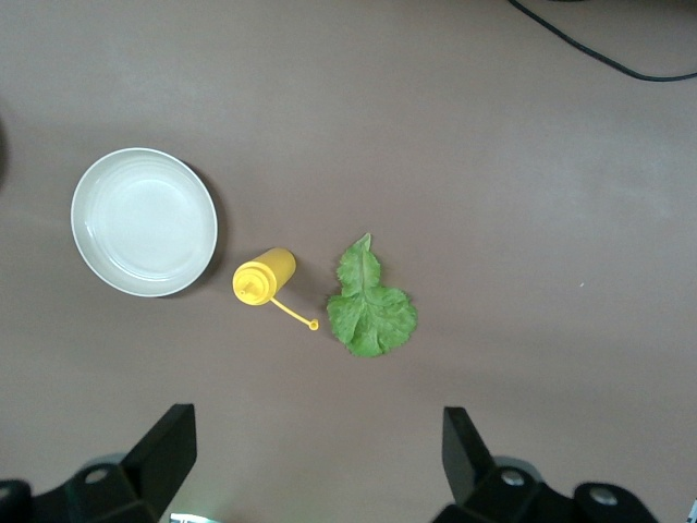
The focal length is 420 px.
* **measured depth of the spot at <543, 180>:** 55.5cm
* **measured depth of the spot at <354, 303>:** 57.4cm
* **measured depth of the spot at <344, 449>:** 63.0cm
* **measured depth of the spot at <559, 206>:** 56.0cm
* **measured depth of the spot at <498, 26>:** 52.6cm
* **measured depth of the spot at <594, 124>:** 54.1cm
